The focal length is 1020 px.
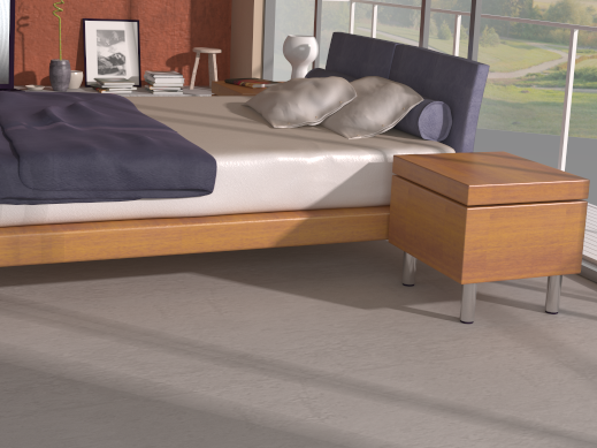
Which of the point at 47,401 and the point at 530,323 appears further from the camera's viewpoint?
the point at 530,323

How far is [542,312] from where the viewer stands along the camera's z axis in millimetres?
4132

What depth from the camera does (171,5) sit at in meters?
8.62

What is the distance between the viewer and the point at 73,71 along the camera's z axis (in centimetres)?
832

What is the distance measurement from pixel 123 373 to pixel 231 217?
40.0 inches

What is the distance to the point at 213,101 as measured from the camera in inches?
224

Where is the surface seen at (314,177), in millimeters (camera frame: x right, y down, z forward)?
(69, -196, 4323)

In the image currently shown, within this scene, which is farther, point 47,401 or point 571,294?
point 571,294

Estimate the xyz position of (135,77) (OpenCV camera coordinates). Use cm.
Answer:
(-135, -122, 856)

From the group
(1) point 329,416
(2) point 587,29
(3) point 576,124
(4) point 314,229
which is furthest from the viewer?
(3) point 576,124

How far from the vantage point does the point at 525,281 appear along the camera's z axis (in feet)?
14.9

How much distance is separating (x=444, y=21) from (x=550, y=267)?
21.3 m

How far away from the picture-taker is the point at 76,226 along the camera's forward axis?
3985mm

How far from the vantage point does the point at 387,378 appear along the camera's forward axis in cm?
342

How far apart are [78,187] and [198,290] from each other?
674 millimetres

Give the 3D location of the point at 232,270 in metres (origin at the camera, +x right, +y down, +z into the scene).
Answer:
(-0.29, 0.20, 4.56)

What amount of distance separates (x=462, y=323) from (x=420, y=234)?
1.34 feet

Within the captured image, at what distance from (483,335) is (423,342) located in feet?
0.84

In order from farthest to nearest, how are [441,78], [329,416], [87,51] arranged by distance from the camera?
[87,51] → [441,78] → [329,416]

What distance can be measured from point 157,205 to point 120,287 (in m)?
0.41

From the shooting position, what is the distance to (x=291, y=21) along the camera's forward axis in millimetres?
25712

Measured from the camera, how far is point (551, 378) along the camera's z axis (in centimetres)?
346

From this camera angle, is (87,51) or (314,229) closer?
(314,229)
